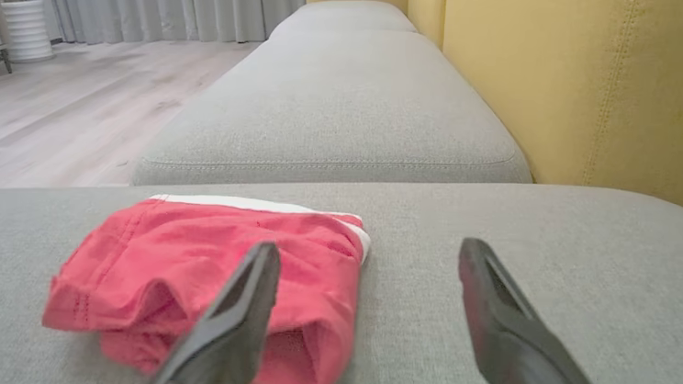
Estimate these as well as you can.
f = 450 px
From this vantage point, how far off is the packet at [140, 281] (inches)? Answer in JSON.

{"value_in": 8.6}

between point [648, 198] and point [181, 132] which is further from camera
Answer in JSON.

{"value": "point [181, 132]"}

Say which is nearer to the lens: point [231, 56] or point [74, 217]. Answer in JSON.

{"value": "point [74, 217]"}

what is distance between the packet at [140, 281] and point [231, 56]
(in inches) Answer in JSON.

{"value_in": 121.1}

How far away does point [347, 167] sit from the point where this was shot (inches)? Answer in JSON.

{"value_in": 23.4}

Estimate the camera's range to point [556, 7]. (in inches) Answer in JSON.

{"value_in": 24.1}

